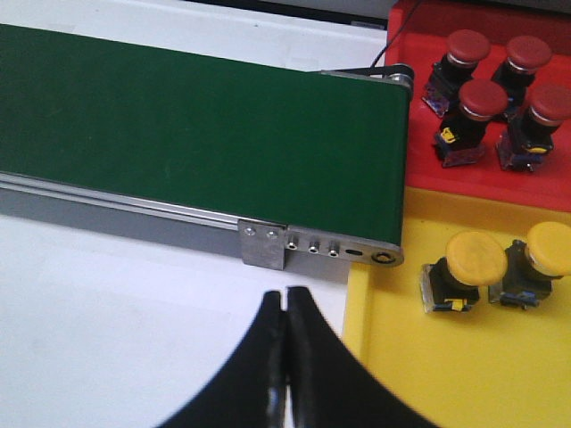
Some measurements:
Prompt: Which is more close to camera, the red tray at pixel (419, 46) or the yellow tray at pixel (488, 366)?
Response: The yellow tray

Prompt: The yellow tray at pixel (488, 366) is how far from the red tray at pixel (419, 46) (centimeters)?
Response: 34.5 cm

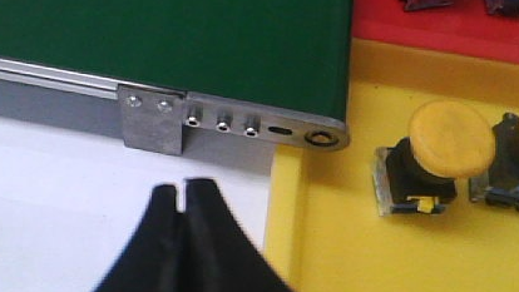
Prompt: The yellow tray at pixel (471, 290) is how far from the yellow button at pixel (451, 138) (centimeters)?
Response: 9.5 cm

